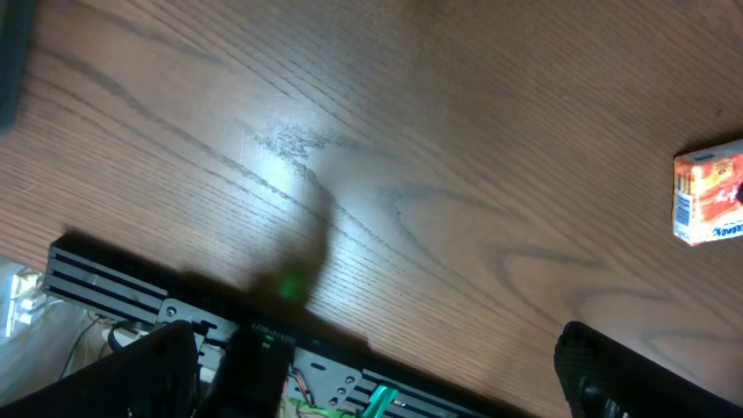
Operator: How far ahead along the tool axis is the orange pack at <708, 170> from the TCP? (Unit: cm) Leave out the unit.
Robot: 19.1
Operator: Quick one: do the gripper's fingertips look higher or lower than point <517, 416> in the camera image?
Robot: Higher
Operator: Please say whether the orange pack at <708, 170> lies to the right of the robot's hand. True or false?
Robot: True
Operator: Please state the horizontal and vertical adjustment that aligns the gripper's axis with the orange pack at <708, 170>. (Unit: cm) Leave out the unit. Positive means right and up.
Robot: (24.8, -2.3)
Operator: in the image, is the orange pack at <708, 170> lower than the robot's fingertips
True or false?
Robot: False
